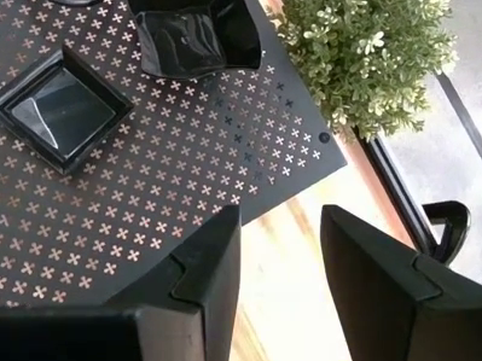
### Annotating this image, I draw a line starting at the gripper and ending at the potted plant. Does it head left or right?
Right.

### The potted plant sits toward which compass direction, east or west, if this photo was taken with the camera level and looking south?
West.

